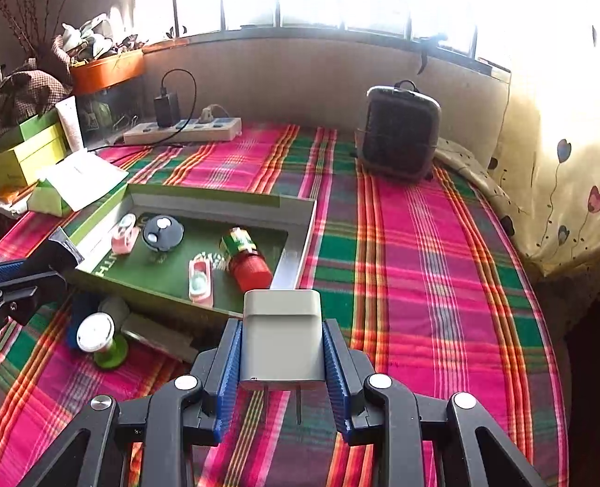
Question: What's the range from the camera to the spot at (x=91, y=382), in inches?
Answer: 6.3 in

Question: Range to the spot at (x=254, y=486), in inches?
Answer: 4.9 in

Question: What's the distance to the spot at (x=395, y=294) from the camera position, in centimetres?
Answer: 24.6 cm

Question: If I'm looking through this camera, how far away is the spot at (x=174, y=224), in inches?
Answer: 11.1 in

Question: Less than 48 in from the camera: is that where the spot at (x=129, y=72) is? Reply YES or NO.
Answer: YES

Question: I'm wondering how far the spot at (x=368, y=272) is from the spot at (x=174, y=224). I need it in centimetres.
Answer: 20.3 cm

